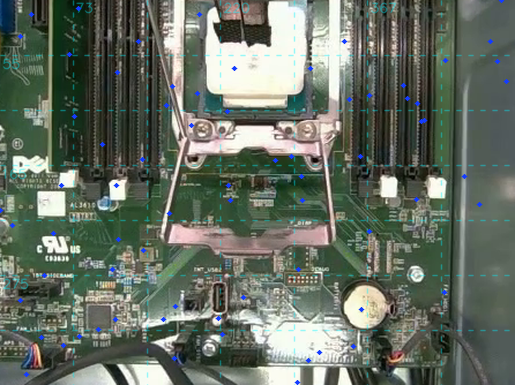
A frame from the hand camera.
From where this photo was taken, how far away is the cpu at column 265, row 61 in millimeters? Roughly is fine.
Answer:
Its depth is about 202 mm.
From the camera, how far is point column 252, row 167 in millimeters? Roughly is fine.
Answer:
Approximately 212 mm.
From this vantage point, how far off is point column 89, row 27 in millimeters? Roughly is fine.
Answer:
I'd say 211 mm.
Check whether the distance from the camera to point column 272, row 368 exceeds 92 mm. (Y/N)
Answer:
Y
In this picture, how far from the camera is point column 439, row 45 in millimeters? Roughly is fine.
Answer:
Depth: 207 mm.
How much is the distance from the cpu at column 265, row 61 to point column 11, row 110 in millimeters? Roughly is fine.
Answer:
Best guess: 121 mm.
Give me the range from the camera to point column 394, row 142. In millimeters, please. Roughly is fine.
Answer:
Estimated at 207 mm.
